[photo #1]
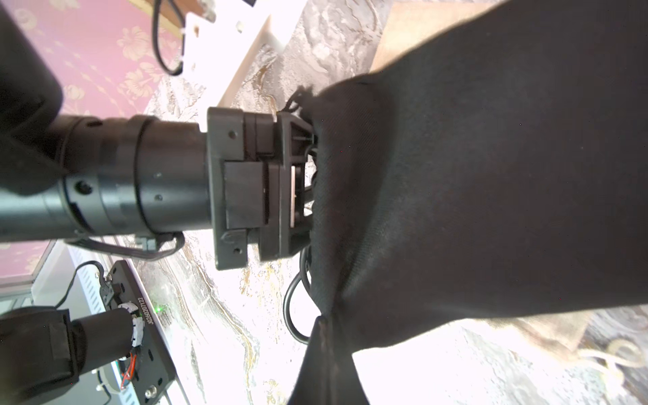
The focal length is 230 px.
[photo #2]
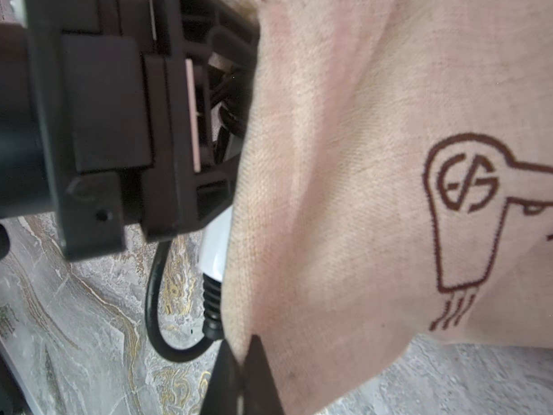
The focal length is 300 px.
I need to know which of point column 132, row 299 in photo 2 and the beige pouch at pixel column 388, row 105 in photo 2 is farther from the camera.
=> Point column 132, row 299 in photo 2.
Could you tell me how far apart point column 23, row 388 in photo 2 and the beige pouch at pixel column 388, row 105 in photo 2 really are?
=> About 35.8 centimeters.
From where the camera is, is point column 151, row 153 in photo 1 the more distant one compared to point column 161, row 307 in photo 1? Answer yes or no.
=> No.
